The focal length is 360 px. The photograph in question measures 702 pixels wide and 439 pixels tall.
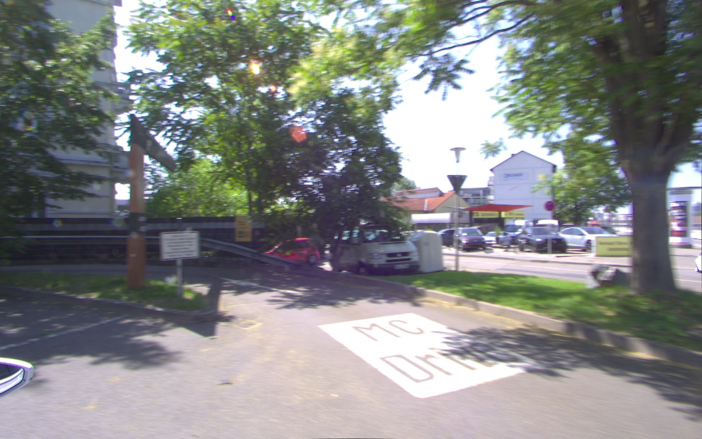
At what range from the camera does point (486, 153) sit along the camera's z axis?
11.5 meters

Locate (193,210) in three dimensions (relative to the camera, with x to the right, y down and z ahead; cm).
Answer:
(-755, -72, 1714)

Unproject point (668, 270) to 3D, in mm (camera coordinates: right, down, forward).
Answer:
(4773, 641, 5397)

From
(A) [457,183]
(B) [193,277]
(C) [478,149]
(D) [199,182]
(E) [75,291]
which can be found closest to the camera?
(E) [75,291]

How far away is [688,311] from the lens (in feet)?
16.2

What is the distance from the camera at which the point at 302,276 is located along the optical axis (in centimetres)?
980

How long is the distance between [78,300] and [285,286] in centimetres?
386

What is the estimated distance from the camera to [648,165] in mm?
5413

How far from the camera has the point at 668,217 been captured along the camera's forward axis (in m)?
5.39

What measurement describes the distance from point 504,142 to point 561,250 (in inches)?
589

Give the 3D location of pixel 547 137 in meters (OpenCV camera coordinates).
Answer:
(5.67, -2.47, 10.38)

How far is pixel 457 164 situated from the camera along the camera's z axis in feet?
44.0

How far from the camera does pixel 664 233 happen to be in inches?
213

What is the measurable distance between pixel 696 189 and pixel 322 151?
3075cm

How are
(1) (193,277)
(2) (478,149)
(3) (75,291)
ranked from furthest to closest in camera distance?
(2) (478,149), (1) (193,277), (3) (75,291)

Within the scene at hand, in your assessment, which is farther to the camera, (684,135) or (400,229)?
(400,229)

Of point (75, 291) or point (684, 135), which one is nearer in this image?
point (684, 135)

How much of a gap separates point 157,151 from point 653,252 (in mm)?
9591

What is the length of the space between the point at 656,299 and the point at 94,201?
65.8ft

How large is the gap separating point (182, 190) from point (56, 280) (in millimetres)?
9756

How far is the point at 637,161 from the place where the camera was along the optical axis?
5.50 metres

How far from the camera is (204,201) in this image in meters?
21.1

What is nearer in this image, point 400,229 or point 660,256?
point 660,256
